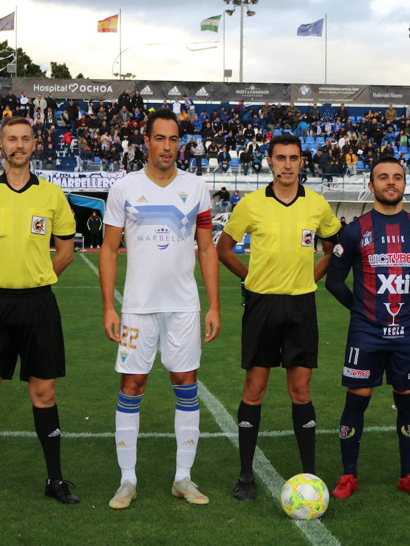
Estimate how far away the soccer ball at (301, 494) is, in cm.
452.7
